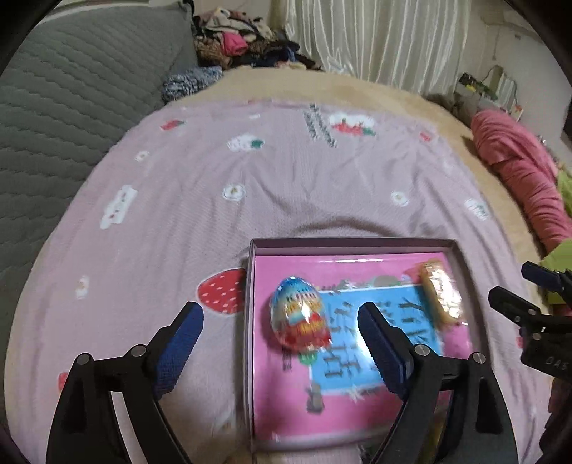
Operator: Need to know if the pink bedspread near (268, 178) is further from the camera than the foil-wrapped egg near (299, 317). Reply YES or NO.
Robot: YES.
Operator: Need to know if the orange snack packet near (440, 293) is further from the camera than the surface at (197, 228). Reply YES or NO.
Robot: NO.
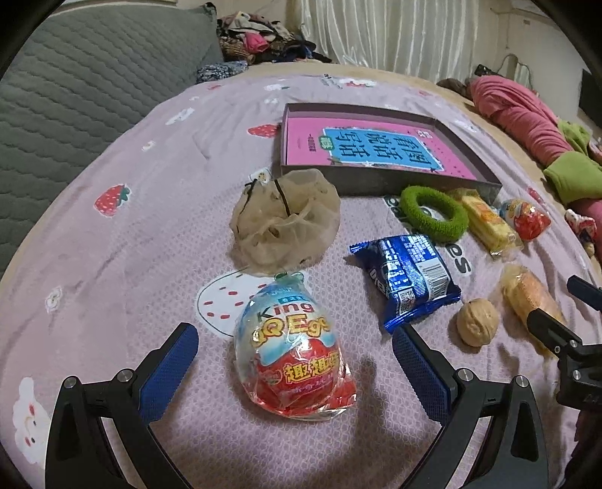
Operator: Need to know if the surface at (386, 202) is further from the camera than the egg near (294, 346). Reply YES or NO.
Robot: YES.
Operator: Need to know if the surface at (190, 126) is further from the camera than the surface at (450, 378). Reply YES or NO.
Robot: YES.
